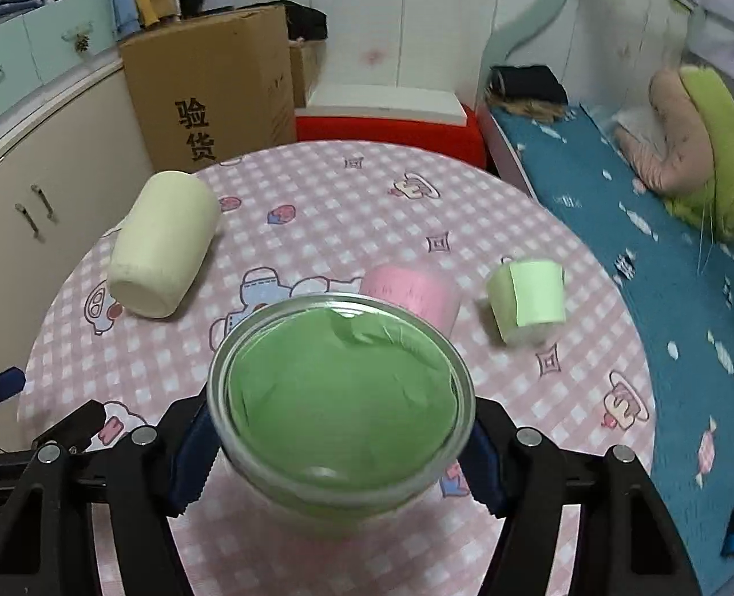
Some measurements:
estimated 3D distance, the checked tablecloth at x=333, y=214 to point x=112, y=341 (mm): 234
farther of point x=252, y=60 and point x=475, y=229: point x=252, y=60
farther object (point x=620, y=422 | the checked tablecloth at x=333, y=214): checked tablecloth at x=333, y=214
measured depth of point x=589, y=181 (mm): 935
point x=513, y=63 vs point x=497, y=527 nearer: point x=497, y=527
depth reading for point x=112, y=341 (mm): 233
